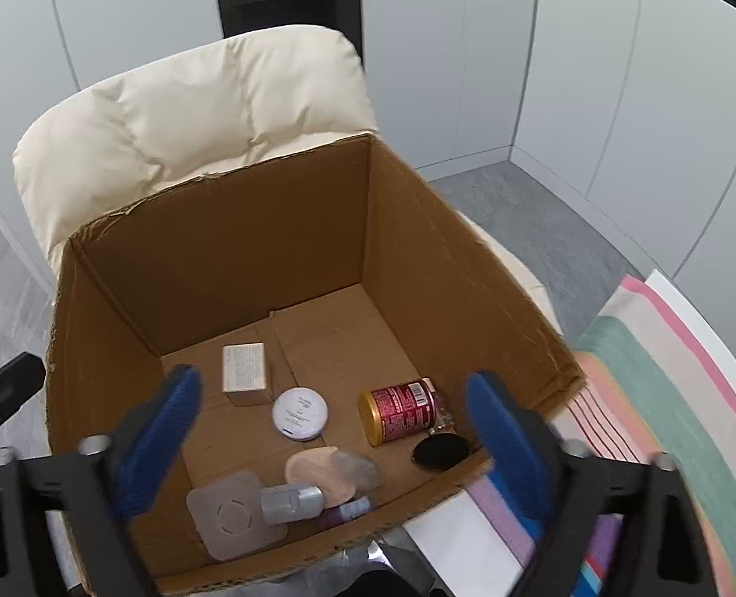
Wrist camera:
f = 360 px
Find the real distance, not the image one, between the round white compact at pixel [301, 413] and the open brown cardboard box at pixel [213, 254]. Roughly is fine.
~18cm

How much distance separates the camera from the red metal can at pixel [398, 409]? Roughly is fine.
I'd estimate 32cm.

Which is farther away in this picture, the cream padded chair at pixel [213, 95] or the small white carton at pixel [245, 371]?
The cream padded chair, I'd say.

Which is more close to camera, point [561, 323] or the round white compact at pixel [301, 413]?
Closer: the round white compact at pixel [301, 413]

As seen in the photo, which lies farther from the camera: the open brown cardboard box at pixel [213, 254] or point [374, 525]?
Farther: the open brown cardboard box at pixel [213, 254]

